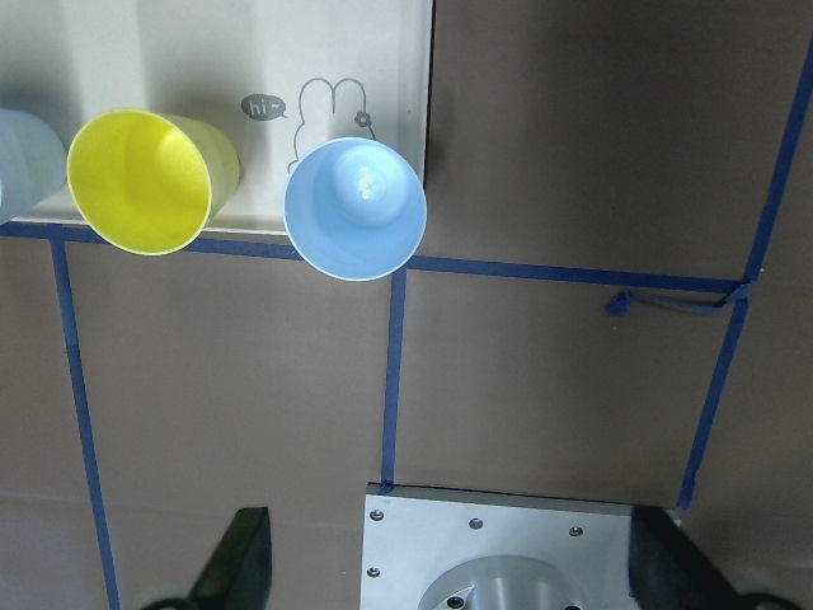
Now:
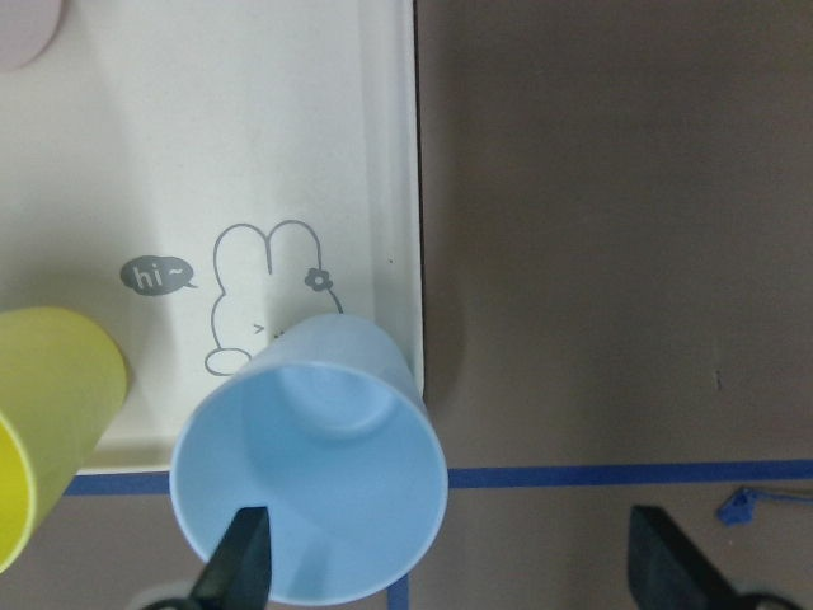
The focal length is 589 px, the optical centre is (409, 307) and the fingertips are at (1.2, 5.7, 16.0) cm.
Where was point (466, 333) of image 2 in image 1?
[453, 165]
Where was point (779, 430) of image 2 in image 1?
[651, 252]
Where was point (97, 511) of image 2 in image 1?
[210, 263]
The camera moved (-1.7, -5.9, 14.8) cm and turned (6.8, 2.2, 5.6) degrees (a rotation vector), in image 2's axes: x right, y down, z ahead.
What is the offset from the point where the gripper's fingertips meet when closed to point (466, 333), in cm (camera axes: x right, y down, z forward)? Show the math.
In image 1: (453, 165)
Lens distortion: small
Corrected for the turn = (453, 165) rotated by (-6.8, -2.2, -5.6) degrees = (419, 235)
Disparity in y = 235 - 333 = -98 px
Pixels from centre = 235 - 307 = -72 px
Depth = (focal length * move down - pixels from centre * move ahead) / disparity = (589 * (-5.9) - (-72) * 14.8) / (-98) = (-3475.1 - (-1065.6)) / (-98) = -2409.5 / (-98) = 24.6 cm
Right of the camera = (x - centre x) * depth / focal length = (466 - 409) * 24.6 / 589 = 2.4 cm
Down from the camera = (y - centre y) * depth / focal length = (333 - 307) * 24.6 / 589 = 1.1 cm
From the fingertips = (right, down, depth) - fingertips = (2.4, 1.1, 24.6) - (1.2, 5.7, 16.0) = (1.2, -4.6, 8.6) cm
Would closing now pinch that exact spot? no
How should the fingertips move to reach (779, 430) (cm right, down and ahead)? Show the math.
In image 1: (651, 252)
Lens distortion: small
Corrected for the turn = (651, 252) rotated by (-6.8, -2.2, -5.6) degrees = (621, 300)
Disparity in x = 621 - 779 = -158 px
Pixels from centre = 621 - 409 = 212 px
Depth = (focal length * move right - pixels from centre * move ahead) / disparity = (589 * (-1.7) - 212 * 14.8) / (-158) = (-1001.3 - 3137.6) / (-158) = -4138.9 / (-158) = 26.2 cm
Right of the camera = (x - centre x) * depth / focal length = (779 - 409) * 26.2 / 589 = 16.5 cm
Down from the camera = (y - centre y) * depth / focal length = (430 - 307) * 26.2 / 589 = 5.5 cm
From the fingertips = (right, down, depth) - fingertips = (16.5, 5.5, 26.2) - (1.2, 5.7, 16.0) = (15.3, -0.2, 10.2) cm
Would closing now pinch that exact spot? no
